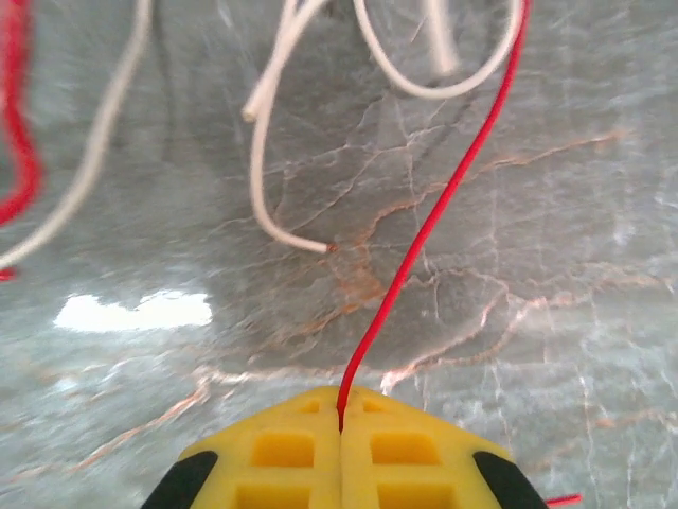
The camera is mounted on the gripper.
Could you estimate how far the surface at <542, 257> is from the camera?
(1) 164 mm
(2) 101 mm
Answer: (2) 101 mm
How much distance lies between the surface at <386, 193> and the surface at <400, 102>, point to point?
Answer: 19 mm
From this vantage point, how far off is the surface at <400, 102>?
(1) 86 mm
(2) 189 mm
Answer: (1) 86 mm
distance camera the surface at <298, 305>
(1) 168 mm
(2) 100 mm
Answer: (2) 100 mm
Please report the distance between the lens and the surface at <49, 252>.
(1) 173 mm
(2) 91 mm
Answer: (2) 91 mm
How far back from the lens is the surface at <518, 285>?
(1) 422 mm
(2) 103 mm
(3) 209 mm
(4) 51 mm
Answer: (2) 103 mm
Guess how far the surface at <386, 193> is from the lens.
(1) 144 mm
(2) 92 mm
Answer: (2) 92 mm
